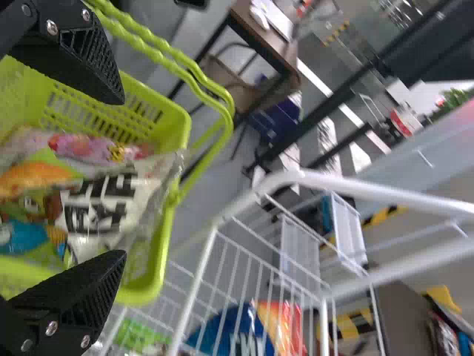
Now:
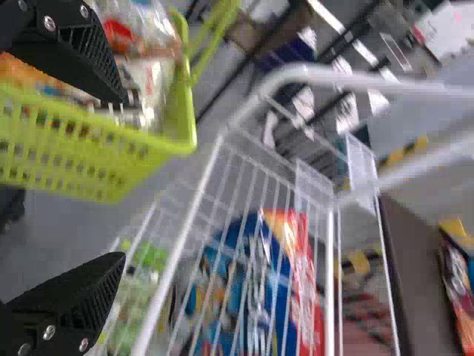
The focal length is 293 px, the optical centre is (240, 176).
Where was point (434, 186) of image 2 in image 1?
[419, 251]
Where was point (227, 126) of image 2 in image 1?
[221, 217]
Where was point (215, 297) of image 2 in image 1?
out of view
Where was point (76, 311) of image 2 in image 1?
on the gripper
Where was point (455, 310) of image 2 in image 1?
out of view
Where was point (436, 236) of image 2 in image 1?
[425, 307]
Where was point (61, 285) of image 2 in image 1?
on the gripper
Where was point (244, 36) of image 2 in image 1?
[236, 97]
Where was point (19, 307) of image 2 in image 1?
on the gripper
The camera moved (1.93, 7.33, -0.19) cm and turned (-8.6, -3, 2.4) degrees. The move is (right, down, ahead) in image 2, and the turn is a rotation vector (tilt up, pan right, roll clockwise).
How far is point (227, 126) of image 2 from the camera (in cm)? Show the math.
Match in image 1: (221, 217)
Lens distortion: small
Without the rotation = (221, 217) rotated by (8.6, 3, -2.4) degrees = (237, 173)
Parallax in y = 173 - 126 = 47 px
Pixels from centre = 173 - 176 = -3 px
Depth = (focal length * move down - pixels from centre * move ahead) / parallax = (293 * 7.33 - (-3) * (-0.19)) / 47 = (2147.69 - 0.57) / 47 = 2147.12 / 47 = 45.7 cm
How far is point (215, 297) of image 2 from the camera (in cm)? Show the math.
Match in image 1: out of view, so can't triangulate
Depth by eye ≈ 44.8 cm
